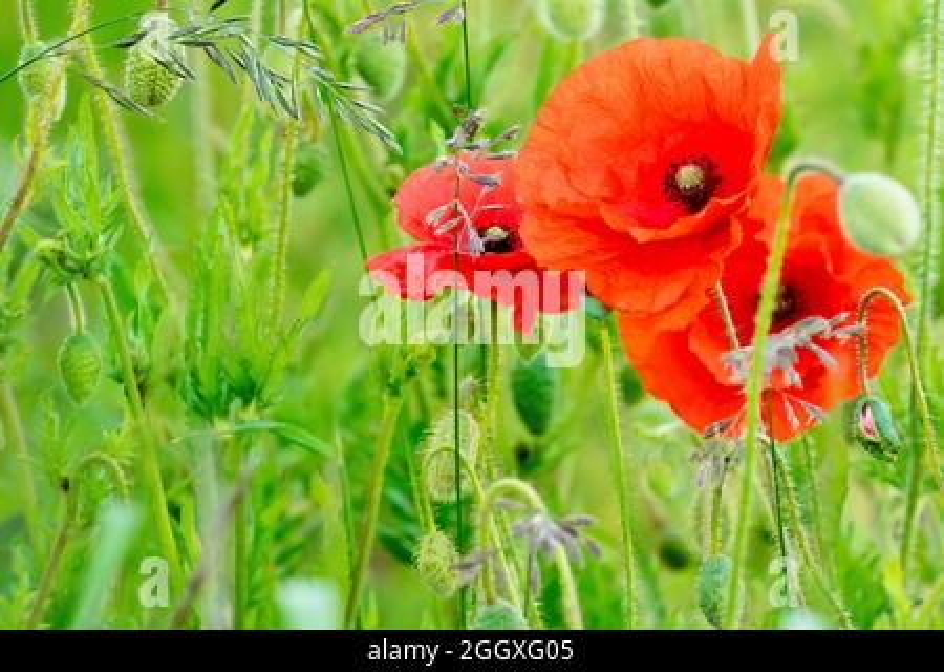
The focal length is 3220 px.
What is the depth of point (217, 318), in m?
0.873
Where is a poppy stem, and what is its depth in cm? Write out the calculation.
Location: (758, 393)
Edges: (728, 628), (796, 166)
Apparent size = √((796 − 728)² + (628 − 166)²) = 467 px
Physical size ≈ 10.5 cm
Depth = focal length × physical size ÷ apparent size = 3220 × 10.5 ÷ 467 = 72.4 cm
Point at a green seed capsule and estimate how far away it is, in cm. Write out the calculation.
Location: (149, 64)
Edges: (147, 106), (160, 13)
Apparent size = √((160 − 147)² + (106 − 13)²) = 94 px
Physical size ≈ 2.4 cm
Depth = focal length × physical size ÷ apparent size = 3220 × 2.4 ÷ 94 = 82.2 cm
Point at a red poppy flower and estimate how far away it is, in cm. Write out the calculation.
Location: (649, 171)
Edges: (588, 284), (716, 51)
Apparent size = √((716 − 588)² + (284 − 51)²) = 266 px
Physical size ≈ 6.8 cm
Depth = focal length × physical size ÷ apparent size = 3220 × 6.8 ÷ 266 = 82.3 cm
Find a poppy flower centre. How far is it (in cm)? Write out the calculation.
Location: (693, 183)
Edges: (668, 198), (716, 166)
Apparent size = √((716 − 668)² + (198 − 166)²) = 58 px
Physical size ≈ 1.5 cm
Depth = focal length × physical size ÷ apparent size = 3220 × 1.5 ÷ 58 = 83.3 cm
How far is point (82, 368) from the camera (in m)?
0.852
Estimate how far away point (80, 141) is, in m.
0.872
